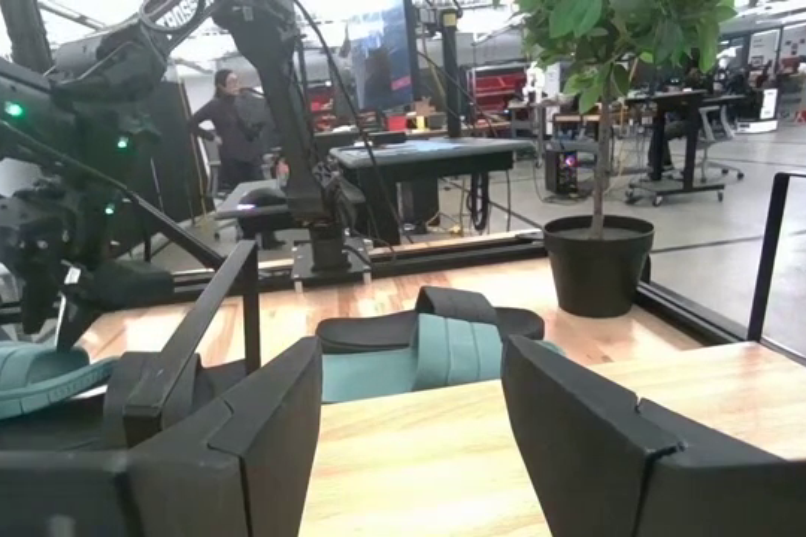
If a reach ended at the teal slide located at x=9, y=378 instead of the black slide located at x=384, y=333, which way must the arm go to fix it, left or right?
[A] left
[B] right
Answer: B
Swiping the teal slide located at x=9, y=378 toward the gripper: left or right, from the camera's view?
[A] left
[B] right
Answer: B
